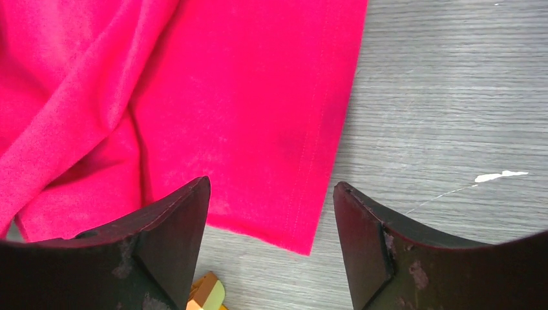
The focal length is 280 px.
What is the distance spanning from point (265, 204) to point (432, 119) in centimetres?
12.0

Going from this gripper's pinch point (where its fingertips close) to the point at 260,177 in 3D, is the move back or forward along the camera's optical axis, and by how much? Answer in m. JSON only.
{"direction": "forward", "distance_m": 0.045}

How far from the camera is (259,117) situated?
18.3 centimetres

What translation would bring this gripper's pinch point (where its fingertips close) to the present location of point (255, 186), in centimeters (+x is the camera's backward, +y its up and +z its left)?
(-4.8, -0.4, 1.1)

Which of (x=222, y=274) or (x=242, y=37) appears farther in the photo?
(x=222, y=274)

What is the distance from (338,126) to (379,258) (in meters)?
0.102

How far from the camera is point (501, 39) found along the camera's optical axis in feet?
0.480

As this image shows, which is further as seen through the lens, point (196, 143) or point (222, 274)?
point (222, 274)

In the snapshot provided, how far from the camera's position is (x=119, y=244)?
0.216ft

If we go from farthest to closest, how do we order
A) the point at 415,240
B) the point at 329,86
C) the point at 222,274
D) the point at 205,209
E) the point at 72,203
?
the point at 222,274 → the point at 72,203 → the point at 329,86 → the point at 205,209 → the point at 415,240

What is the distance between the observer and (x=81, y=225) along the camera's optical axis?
0.199m

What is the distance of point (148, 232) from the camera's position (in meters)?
0.080

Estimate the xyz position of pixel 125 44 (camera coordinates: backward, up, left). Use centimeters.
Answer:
(-17.3, 7.0, 9.4)

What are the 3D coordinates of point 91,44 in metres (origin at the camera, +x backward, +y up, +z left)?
(-0.182, 0.074, 0.121)

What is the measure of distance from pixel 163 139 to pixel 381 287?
17.1cm

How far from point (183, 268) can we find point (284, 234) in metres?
0.101

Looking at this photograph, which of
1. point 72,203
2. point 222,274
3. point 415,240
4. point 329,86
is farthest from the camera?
point 222,274

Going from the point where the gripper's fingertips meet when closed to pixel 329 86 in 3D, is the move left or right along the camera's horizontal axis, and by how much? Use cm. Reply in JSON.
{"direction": "right", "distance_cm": 3.6}

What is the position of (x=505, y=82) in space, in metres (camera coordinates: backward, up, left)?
(-0.152, 0.040, -0.126)

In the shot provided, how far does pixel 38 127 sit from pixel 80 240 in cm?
15.2

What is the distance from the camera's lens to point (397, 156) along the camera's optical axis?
0.572ft

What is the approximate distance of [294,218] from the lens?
0.197m

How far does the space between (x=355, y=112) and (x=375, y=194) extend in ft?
0.183

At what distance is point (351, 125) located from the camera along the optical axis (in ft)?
0.574

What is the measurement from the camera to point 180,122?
0.195m

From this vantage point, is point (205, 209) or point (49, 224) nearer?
point (205, 209)

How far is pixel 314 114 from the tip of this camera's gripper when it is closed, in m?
0.057
